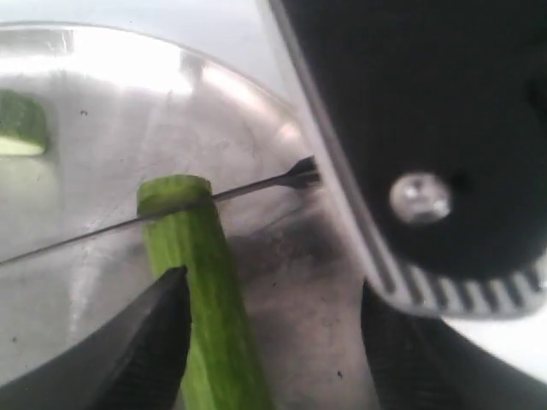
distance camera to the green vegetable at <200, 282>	128 millimetres
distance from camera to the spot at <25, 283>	152 millimetres
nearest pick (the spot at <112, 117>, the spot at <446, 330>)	the spot at <446, 330>
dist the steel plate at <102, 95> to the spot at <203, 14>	70 millimetres
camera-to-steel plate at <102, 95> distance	185 millimetres
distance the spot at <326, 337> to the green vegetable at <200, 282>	64 millimetres
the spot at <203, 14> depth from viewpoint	218 millimetres
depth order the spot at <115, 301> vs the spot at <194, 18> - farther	the spot at <194, 18>
